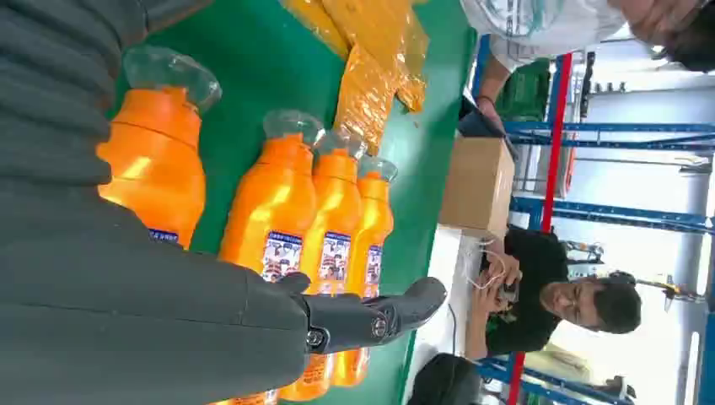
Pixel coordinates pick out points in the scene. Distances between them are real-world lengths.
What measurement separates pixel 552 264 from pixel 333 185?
1340mm

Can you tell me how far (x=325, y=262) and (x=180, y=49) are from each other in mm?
249

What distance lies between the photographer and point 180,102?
0.253 m

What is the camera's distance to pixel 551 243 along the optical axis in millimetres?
1516

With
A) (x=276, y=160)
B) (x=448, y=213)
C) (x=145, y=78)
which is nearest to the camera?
(x=145, y=78)

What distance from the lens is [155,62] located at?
0.244 metres

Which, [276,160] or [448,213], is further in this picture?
[448,213]

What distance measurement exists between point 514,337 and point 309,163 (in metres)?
1.366

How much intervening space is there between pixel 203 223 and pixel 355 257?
0.199 m

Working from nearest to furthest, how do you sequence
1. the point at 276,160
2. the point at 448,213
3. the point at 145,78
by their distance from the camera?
1. the point at 145,78
2. the point at 276,160
3. the point at 448,213

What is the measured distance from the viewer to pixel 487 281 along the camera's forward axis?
1277 millimetres

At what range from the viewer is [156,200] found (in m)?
0.238

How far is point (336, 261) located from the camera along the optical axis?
42.1 cm

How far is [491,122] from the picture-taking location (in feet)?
3.003

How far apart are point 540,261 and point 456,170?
0.820m

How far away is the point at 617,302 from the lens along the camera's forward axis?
1.145m

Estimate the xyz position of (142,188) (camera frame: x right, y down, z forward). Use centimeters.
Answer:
(-13.8, -1.0, 23.2)

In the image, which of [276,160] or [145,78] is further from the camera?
[276,160]

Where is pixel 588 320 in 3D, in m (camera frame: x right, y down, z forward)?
(0.771, 0.385, 1.205)

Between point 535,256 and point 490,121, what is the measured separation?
80.6cm

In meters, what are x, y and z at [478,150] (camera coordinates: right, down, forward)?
(0.291, -0.130, 0.878)

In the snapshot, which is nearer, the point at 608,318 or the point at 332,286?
the point at 332,286

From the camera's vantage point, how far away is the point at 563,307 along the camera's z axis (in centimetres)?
127.7
